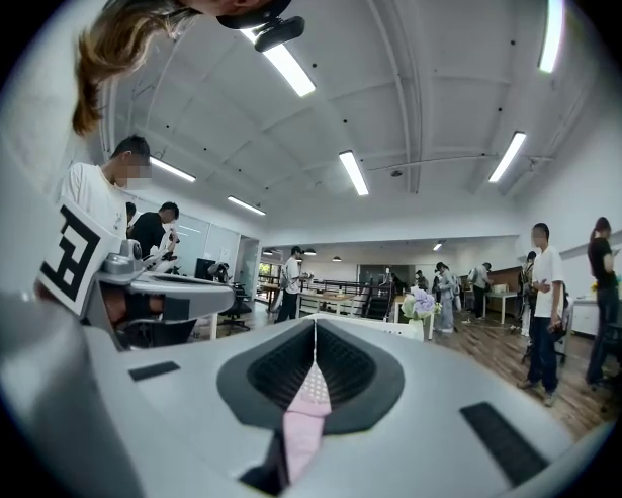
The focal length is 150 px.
### quick q: the point at <263, 256> under 25 feet from the cam?
yes

### Can you tell me which is farther away, the point at <331, 154> or the point at <335, 193>?
the point at <335, 193>

### How big is the depth gap between the point at <192, 223> and the point at <248, 112>? Report lengths in feet. Round it. Spell it out.
five feet

### Between the point at <392, 316> and the point at <292, 201>, which is nearer the lens?
the point at <392, 316>

### Find the distance between the point at <192, 223> and the point at <292, 201>. Report lengths in feet. Round it. Spell it out.
eleven feet

